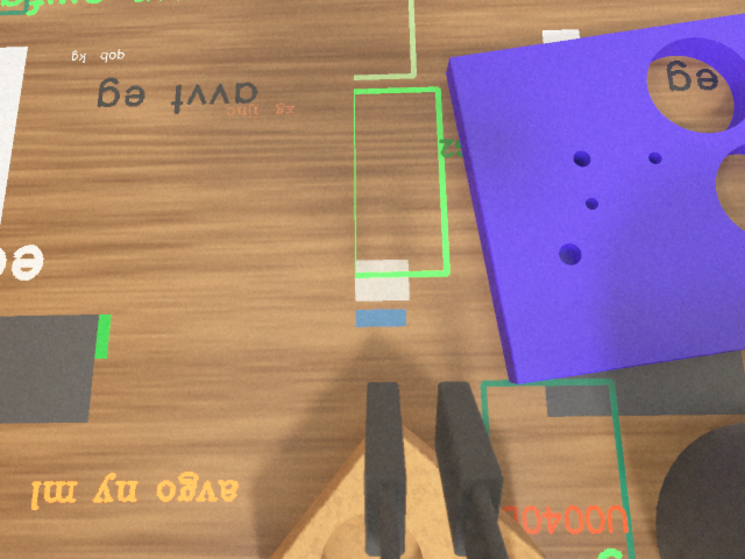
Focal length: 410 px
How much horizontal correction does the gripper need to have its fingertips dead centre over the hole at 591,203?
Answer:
4 inches.
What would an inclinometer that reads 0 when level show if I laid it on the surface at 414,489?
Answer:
0 degrees.
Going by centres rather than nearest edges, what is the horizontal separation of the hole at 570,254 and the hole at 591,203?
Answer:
1 inch.
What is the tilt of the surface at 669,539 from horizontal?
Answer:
77 degrees.
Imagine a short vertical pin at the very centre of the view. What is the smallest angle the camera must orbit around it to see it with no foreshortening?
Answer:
80 degrees.
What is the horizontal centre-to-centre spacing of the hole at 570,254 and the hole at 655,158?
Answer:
2 inches.
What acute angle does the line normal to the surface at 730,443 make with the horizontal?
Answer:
12 degrees.
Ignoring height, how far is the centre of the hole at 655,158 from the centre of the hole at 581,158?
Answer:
1 inch.
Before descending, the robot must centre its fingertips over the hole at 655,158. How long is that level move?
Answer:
5 inches.
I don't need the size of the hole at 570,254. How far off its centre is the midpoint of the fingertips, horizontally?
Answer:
3 inches.
